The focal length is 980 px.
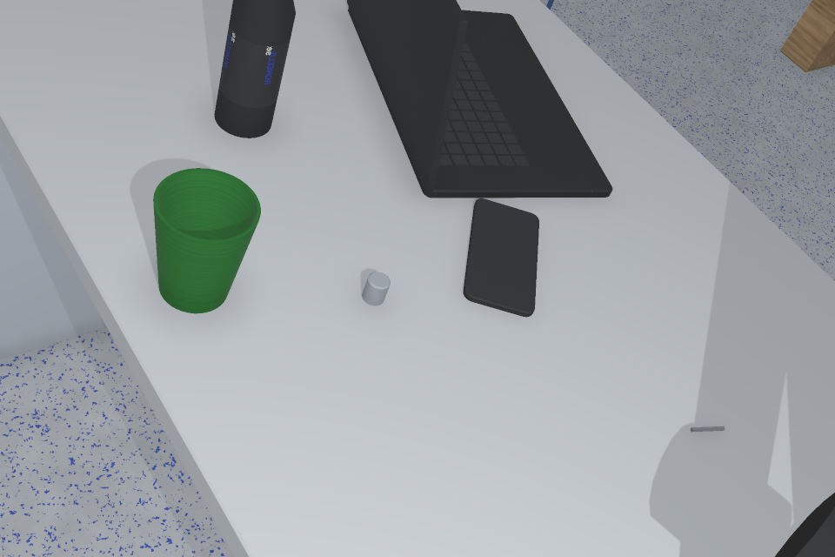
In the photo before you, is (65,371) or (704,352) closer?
(704,352)

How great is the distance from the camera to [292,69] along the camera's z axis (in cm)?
111.7

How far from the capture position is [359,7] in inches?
46.19

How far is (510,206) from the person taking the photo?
104.6cm

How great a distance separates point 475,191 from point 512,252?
0.289 ft

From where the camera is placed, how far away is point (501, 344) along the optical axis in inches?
36.19

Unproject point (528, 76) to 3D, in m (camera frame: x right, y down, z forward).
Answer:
(0.138, -0.251, 1.222)

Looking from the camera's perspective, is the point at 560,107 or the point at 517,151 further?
the point at 560,107

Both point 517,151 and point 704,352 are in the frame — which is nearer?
point 704,352

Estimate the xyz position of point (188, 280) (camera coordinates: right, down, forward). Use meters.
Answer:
(-0.188, 0.002, 0.805)

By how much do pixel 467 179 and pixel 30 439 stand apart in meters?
0.828

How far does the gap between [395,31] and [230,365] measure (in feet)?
1.405

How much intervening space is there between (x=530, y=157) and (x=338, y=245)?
279 mm

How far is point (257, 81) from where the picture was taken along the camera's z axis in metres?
0.964

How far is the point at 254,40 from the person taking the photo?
93.0 centimetres

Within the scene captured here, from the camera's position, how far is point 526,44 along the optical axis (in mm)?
1271

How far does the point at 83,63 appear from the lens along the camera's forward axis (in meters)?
1.024
